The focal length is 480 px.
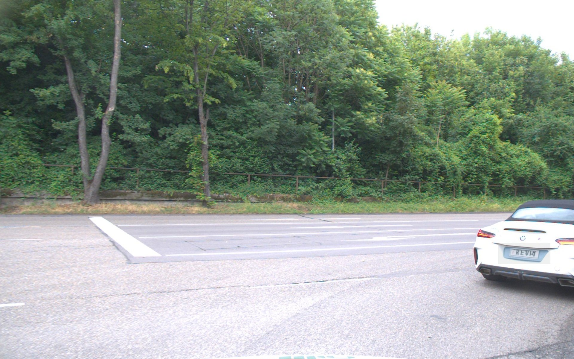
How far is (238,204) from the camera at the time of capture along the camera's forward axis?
69.9ft

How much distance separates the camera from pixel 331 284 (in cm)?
728

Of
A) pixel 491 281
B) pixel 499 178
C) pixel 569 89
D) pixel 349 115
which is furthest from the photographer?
pixel 569 89

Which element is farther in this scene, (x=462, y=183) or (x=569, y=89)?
(x=569, y=89)

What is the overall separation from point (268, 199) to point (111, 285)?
15711 mm

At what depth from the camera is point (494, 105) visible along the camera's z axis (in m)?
33.5

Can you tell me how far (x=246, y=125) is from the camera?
1028 inches

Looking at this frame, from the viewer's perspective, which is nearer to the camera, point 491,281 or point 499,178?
point 491,281

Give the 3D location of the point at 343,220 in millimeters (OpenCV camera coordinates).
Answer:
(2061, 1660, 19088)

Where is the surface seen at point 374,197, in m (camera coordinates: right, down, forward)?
(4.34, 1.03, 25.23)

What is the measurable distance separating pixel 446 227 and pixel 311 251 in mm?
7790

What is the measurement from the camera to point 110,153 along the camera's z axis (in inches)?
787

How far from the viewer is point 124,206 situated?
19548mm

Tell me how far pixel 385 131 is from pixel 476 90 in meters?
13.4

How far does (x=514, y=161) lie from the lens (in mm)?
29156

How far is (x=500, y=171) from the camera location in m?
29.1

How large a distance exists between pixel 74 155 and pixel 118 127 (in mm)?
3012

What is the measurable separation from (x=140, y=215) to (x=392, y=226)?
30.6 feet

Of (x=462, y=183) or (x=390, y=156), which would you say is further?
(x=462, y=183)

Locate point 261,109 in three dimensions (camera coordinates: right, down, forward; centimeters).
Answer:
(-133, -280, 2118)

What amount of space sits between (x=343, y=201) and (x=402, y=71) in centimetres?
830

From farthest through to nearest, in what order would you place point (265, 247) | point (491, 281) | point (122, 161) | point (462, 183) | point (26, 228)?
point (462, 183) → point (122, 161) → point (26, 228) → point (265, 247) → point (491, 281)

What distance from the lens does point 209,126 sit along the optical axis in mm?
24821
